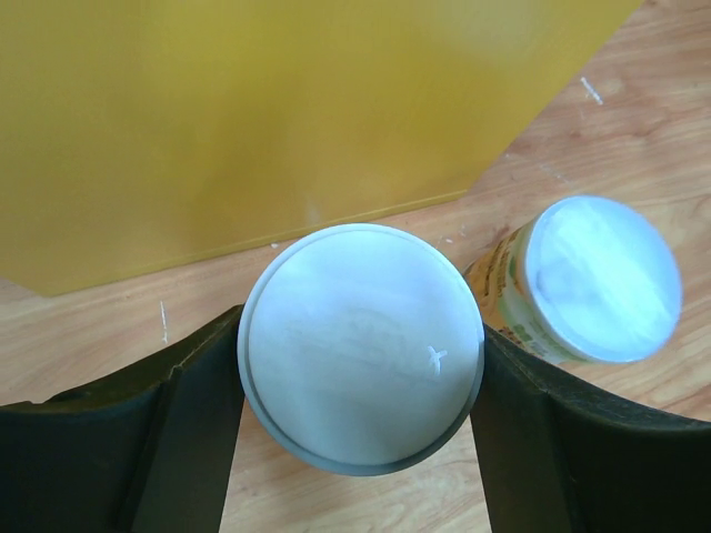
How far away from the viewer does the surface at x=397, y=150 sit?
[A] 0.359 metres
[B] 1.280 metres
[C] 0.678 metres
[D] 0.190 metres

[D] 0.190 metres

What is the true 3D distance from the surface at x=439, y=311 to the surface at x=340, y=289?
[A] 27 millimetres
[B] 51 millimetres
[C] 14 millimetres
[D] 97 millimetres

[A] 27 millimetres

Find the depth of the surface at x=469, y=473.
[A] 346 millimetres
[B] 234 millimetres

[B] 234 millimetres

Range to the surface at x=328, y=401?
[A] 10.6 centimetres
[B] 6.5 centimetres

[A] 10.6 centimetres

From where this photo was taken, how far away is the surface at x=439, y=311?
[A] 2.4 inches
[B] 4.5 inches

[B] 4.5 inches

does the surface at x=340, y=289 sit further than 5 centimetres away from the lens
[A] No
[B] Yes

[B] Yes

